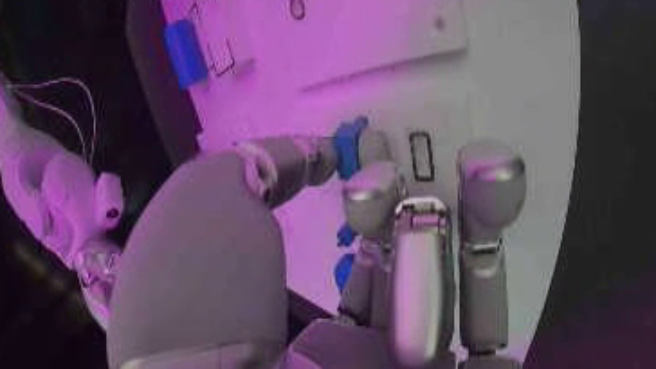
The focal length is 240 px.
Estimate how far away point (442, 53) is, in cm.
9.9
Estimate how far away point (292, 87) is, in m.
0.170
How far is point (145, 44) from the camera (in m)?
0.392
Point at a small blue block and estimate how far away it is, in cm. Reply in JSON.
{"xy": [188, 63], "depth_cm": 22.6}
